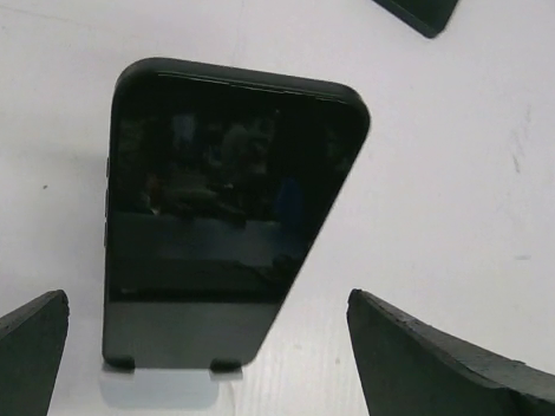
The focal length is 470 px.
[INFO] the phone at (x=229, y=158) horizontal offset from tool tip: Right by 6 mm.
[INFO] the phone at (x=229, y=158) axial distance ahead of gripper: 22 mm.
